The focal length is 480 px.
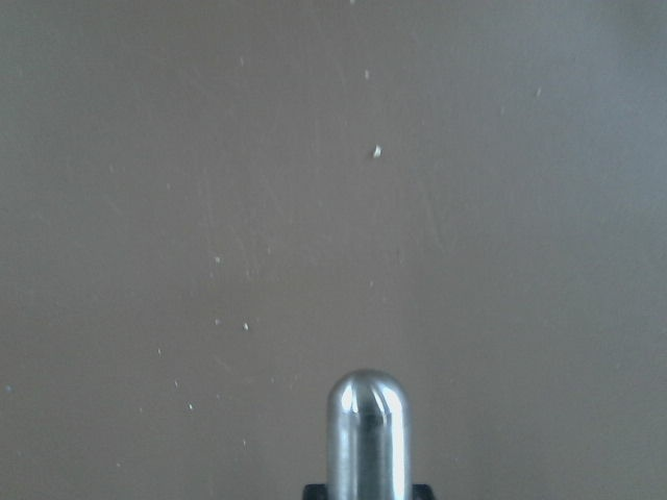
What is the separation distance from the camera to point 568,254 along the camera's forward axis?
22.3 centimetres

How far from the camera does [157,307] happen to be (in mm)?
212

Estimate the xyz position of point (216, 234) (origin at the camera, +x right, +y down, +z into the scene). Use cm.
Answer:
(-5.2, -0.8, 21.5)

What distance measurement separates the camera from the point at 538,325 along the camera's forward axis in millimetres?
220

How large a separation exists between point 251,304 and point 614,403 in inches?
6.70

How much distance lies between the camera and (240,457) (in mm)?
210

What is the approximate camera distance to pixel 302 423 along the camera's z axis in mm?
212

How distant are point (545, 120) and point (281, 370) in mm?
167

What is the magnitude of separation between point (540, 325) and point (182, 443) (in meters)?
0.167

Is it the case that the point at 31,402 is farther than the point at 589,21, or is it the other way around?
the point at 589,21

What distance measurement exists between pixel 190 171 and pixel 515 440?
0.189 meters

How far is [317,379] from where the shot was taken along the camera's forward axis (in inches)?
8.42

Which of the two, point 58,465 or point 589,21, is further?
point 589,21

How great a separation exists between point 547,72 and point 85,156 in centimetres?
21.4

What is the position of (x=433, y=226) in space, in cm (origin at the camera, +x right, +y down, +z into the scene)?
(4.5, -1.2, 22.0)

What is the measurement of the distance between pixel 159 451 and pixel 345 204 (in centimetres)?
13.5

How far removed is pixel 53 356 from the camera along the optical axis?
20.9 centimetres

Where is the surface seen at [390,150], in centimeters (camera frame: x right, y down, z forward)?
(2.6, -4.7, 22.1)

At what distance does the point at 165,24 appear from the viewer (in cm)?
21.9

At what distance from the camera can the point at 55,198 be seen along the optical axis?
21.3 cm
